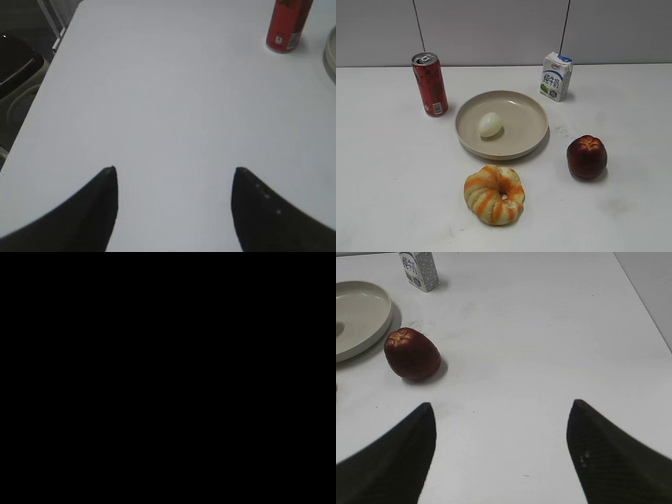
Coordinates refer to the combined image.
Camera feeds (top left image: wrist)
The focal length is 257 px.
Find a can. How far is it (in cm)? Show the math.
Location: (288, 25)
Opposite edges: (271, 20), (303, 28)
Apparent span = √((303 − 271)² + (28 − 20)²) = 33 px
Actual span ≈ 5.2 cm
Distance = focal length × actual span ÷ apparent span = 257 × 5.2 ÷ 33 = 40.5 cm
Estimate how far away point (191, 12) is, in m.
0.557
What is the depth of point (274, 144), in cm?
35.7
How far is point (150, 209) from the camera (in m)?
0.323
